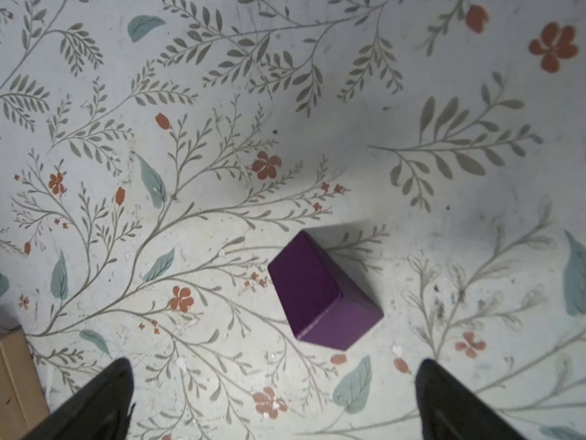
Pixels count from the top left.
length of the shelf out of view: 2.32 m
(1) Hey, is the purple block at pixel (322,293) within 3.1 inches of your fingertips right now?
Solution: yes
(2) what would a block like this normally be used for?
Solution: it's normally used for stacking and building things, often as a toy.
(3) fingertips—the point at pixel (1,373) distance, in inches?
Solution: 8.3 inches
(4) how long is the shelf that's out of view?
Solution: the shelf is 2.32 m long.
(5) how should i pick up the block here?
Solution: line the gripper up with two of its opposite flat sides and squeeze gently so it doesn't twist.
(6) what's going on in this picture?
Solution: a robot gripper's two dark fingertips hover over a pale surface with a leafy floral pattern, where a purple block is sitting.
